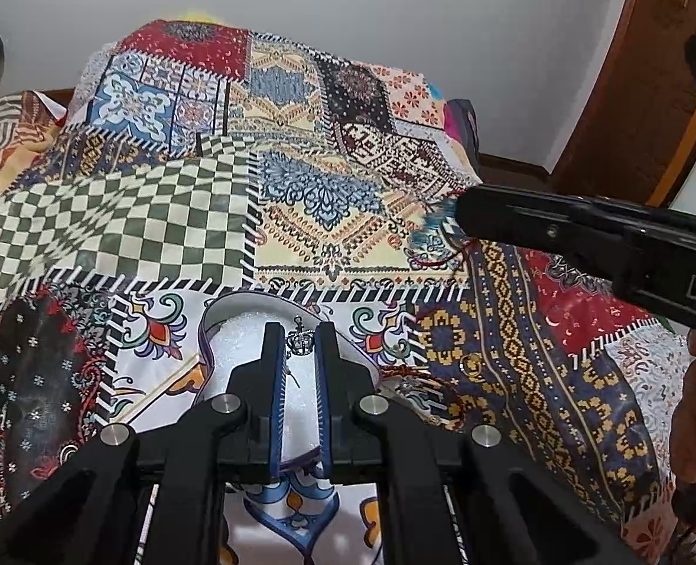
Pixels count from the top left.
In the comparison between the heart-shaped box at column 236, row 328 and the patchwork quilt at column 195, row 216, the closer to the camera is the heart-shaped box.
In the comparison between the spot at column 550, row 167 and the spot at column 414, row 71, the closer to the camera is the spot at column 414, row 71.
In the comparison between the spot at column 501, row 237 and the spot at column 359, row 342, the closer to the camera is the spot at column 501, row 237.
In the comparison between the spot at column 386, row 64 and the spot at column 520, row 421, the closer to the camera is the spot at column 520, row 421.
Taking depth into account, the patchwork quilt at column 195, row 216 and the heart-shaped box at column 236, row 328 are 9.7cm apart.
